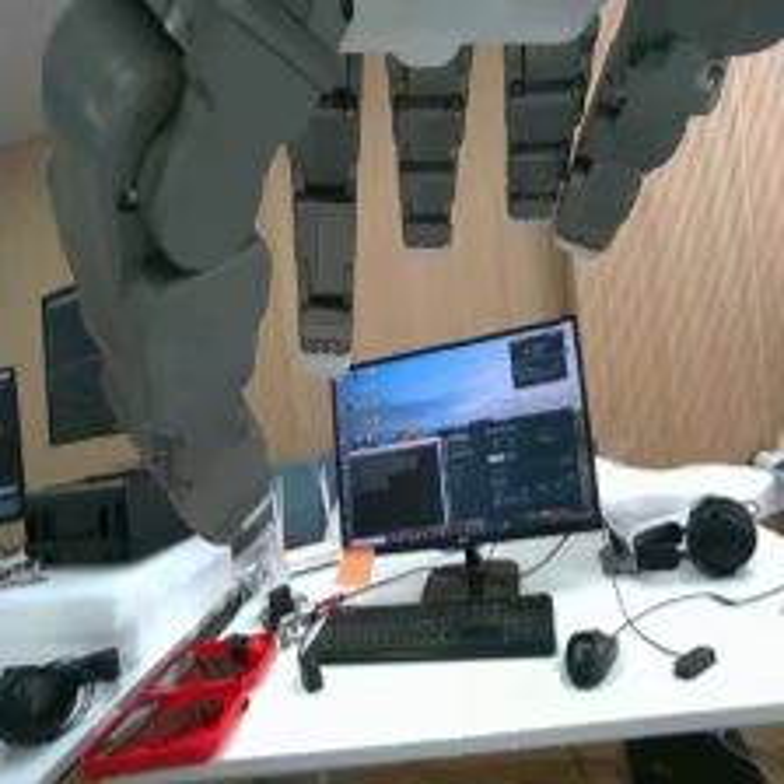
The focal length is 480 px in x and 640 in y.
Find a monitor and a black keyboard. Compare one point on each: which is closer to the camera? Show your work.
Monitor: pixel (467, 446), depth ≈ 102.4 cm
Black keyboard: pixel (519, 628), depth ≈ 81.8 cm
Depths: 81.8 < 102.4
Closer: black keyboard
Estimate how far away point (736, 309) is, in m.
2.343
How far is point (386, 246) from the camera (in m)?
2.778
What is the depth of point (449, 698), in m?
0.710
